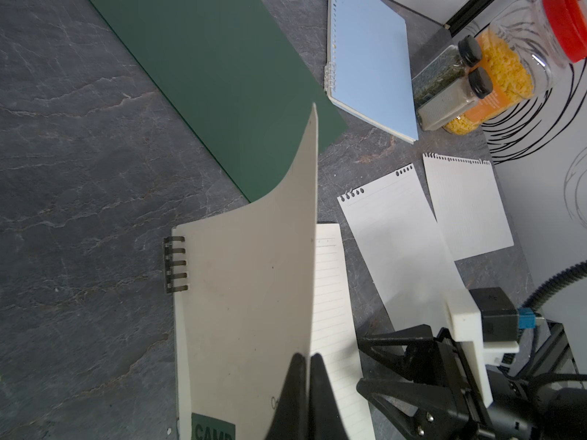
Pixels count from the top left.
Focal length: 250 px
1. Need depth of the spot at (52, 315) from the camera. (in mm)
178 millimetres.
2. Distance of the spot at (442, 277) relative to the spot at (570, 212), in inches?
About 15.2 inches.
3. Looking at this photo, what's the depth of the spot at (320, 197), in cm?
It's about 30.4 centimetres away.
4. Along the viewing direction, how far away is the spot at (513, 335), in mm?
Estimated at 179 millimetres.
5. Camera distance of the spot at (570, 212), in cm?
Around 49.0 centimetres.
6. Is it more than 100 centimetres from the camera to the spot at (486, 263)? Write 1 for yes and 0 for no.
0
